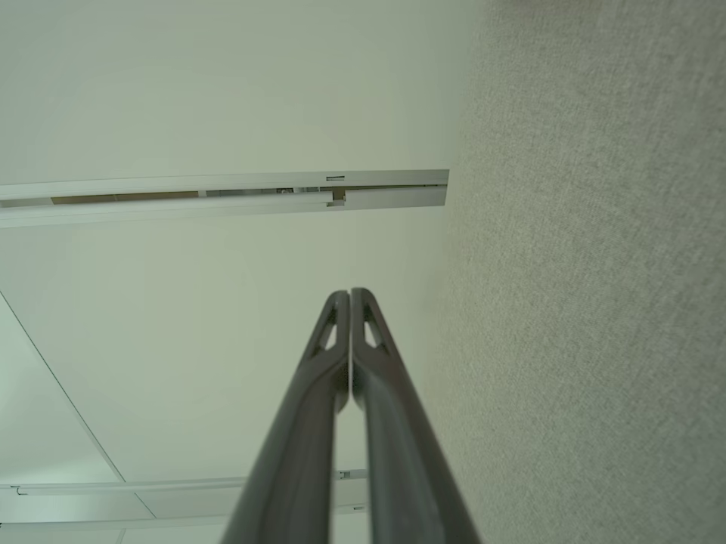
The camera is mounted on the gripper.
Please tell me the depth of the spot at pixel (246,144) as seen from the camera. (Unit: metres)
~0.667 m

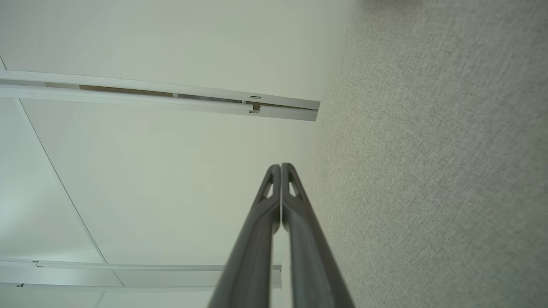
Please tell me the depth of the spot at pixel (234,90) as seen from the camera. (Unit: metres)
~0.691 m

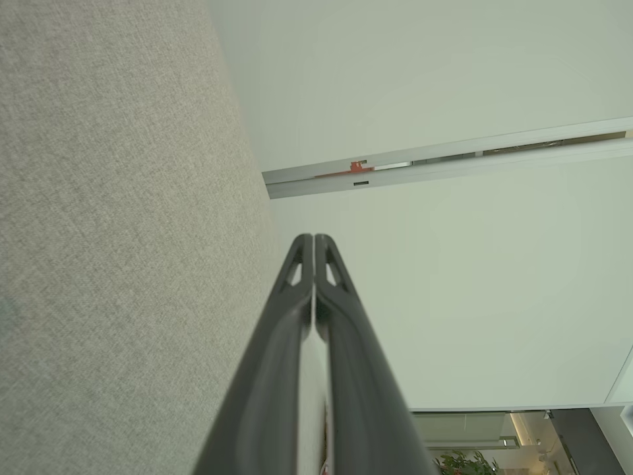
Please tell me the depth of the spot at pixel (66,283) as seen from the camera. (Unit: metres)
~0.144 m

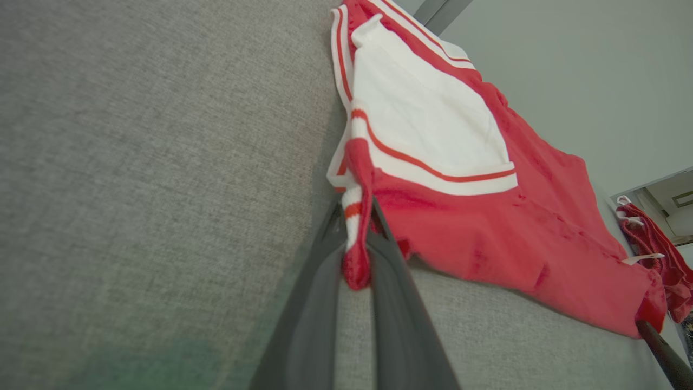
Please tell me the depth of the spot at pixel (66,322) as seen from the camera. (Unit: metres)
~0.064 m

